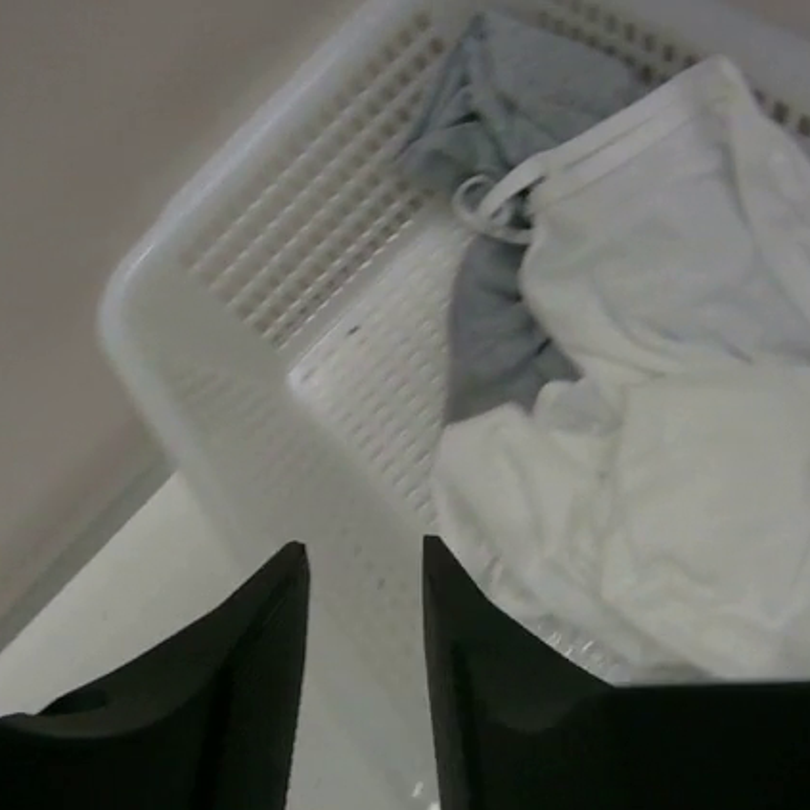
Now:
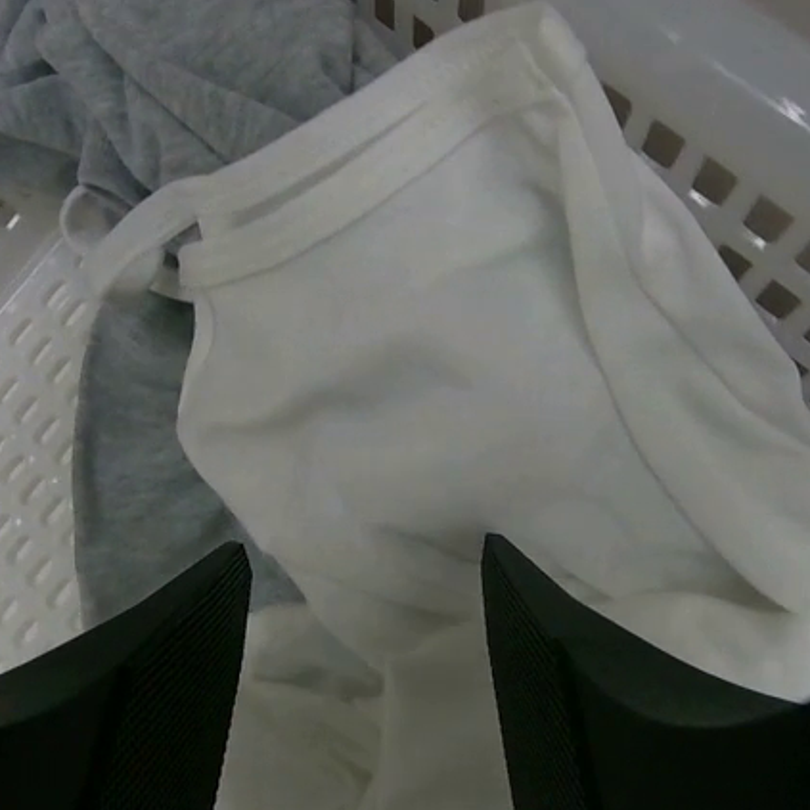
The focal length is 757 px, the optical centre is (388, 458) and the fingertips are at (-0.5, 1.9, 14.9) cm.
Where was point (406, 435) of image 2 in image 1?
[644, 272]
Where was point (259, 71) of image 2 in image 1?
[584, 100]
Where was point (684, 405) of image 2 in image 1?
[798, 250]
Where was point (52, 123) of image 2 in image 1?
[463, 146]
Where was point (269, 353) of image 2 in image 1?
[573, 234]
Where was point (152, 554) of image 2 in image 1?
[488, 371]
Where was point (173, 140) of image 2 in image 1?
[536, 137]
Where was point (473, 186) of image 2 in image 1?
[687, 144]
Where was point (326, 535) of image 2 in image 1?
[600, 327]
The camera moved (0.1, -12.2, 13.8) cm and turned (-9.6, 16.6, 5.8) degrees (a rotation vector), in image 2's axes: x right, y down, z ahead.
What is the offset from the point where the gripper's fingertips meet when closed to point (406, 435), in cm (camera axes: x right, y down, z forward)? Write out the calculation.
Same point in image 1: (644, 272)
Lens distortion: small
Without the rotation = (644, 272) rotated by (9.6, -16.6, -5.8) degrees = (397, 129)
Parallax in y = 129 - 435 = -306 px
Pixels from centre = 129 - 458 = -329 px
Depth = (focal length * move down - pixels from centre * move ahead) / parallax = (757 * (-12.2) - (-329) * 13.8) / (-306) = (-9235.4 - (-4540.2)) / (-306) = -4695.2 / (-306) = 15.3 cm
Right of the camera = (x - centre x) * depth / focal length = (406 - 388) * 15.3 / 757 = 0.4 cm
Down from the camera = (y - centre y) * depth / focal length = (435 - 458) * 15.3 / 757 = -0.5 cm
Offset = (right, down, depth) - fingertips = (0.4, -0.5, 15.3) - (-0.5, 1.9, 14.9) = (0.9, -2.4, 0.4) cm
Between the fingers? no
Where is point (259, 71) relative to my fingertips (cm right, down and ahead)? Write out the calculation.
Same point in image 1: (584, 100)
Lens distortion: small
Without the rotation = (584, 100) rotated by (9.6, -16.6, -5.8) degrees = (322, -67)
Parallax in y = -67 - 71 = -138 px
Pixels from centre = -67 - 458 = -525 px
Depth = (focal length * move down - pixels from centre * move ahead) / parallax = (757 * (-12.2) - (-525) * 13.8) / (-138) = (-9235.4 - (-7245)) / (-138) = -1990.4 / (-138) = 14.4 cm
Right of the camera = (x - centre x) * depth / focal length = (259 - 388) * 14.4 / 757 = -2.5 cm
Down from the camera = (y - centre y) * depth / focal length = (71 - 458) * 14.4 / 757 = -7.4 cm
Offset = (right, down, depth) - fingertips = (-2.5, -7.4, 14.4) - (-0.5, 1.9, 14.9) = (-2.0, -9.3, -0.5) cm
Between the fingers? no
